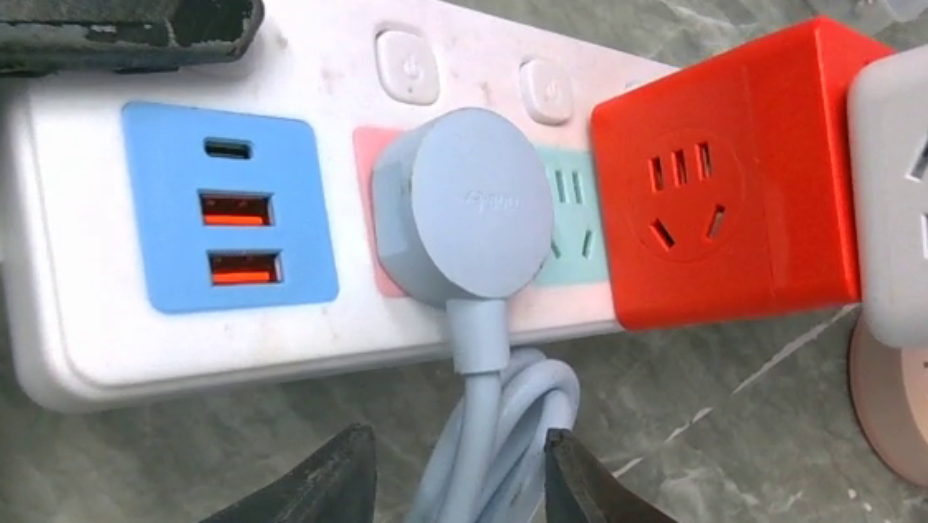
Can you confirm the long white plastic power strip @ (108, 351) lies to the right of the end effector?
No.
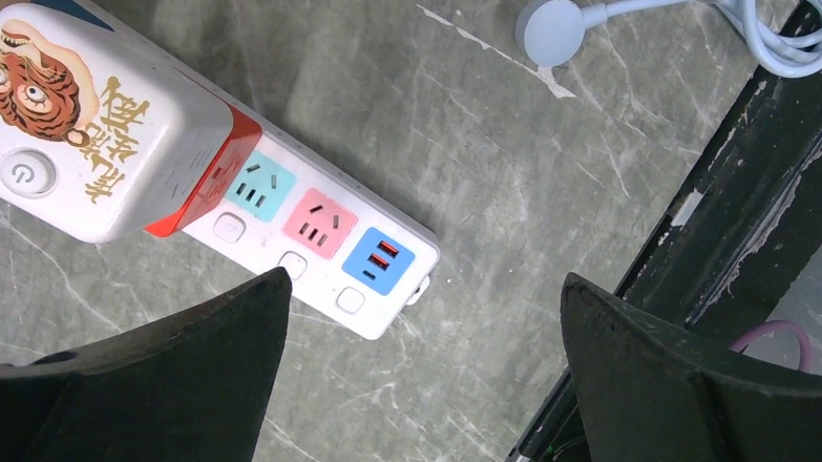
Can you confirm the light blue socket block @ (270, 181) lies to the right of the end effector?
No.
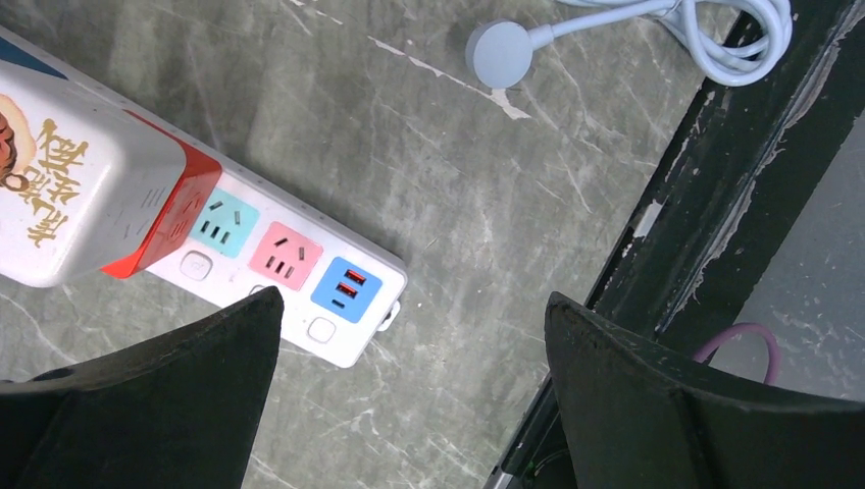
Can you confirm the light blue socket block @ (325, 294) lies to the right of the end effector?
No.
